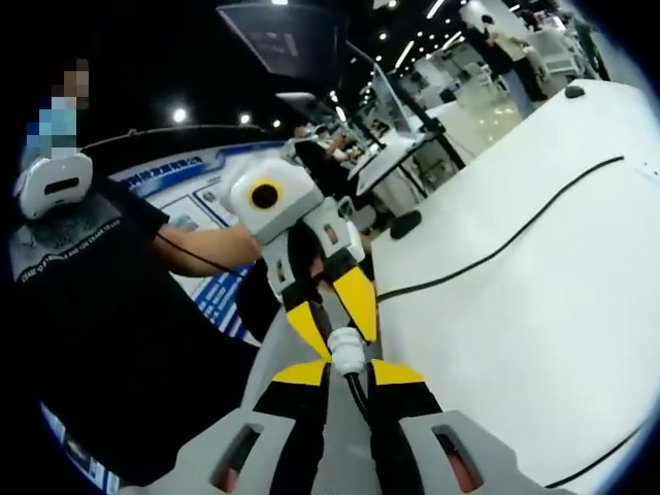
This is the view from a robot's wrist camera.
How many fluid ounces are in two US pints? 32 fluid ounces
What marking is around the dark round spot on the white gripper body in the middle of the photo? There is a yellow ring around the dark round spot.
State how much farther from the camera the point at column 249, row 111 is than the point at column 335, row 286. 280.4cm
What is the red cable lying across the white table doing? The cable on the white table is black, not red, and it runs across the tabletop in a loose curve.
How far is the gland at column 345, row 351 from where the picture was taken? 11.1cm
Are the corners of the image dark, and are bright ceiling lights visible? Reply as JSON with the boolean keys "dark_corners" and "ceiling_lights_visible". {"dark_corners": true, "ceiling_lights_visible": true}
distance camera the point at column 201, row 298 168.6cm
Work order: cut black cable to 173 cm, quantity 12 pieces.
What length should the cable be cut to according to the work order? 173 cm
